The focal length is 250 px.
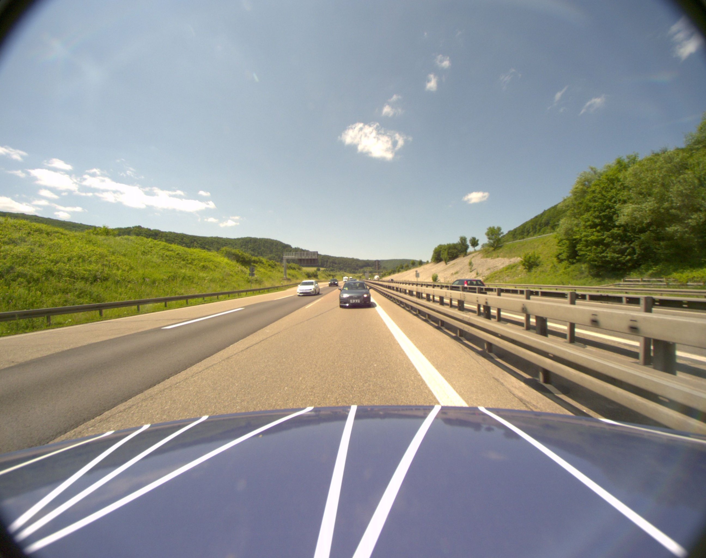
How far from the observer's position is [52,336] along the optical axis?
28.4 ft

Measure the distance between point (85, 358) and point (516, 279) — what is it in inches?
1677

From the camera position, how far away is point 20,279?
1255 cm

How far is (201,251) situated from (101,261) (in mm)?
23796

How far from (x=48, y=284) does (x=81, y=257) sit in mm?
5033

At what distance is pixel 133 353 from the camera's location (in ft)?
20.1

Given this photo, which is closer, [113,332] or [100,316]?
[113,332]

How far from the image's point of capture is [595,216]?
77.9ft

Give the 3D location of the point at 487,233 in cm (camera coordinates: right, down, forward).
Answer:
(3419, -1234, 6355)

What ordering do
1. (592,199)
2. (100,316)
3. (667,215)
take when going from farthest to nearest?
1. (592,199)
2. (667,215)
3. (100,316)

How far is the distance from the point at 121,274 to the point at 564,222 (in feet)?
140

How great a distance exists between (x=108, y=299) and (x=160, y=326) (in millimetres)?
9197

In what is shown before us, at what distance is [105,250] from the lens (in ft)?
68.5

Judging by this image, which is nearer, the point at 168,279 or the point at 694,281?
the point at 694,281

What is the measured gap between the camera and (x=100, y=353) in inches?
242

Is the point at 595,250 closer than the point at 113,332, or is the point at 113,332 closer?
the point at 113,332

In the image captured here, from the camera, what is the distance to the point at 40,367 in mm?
5242

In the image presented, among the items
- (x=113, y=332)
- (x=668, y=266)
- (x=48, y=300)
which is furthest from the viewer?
(x=668, y=266)

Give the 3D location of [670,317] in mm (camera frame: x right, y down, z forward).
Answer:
(4621, 525, 3619)

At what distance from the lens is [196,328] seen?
9016 mm

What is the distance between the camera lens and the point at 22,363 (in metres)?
5.63

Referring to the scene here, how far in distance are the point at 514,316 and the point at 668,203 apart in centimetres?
2546

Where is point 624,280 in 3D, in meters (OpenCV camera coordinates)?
(22.63, -0.10, 20.75)
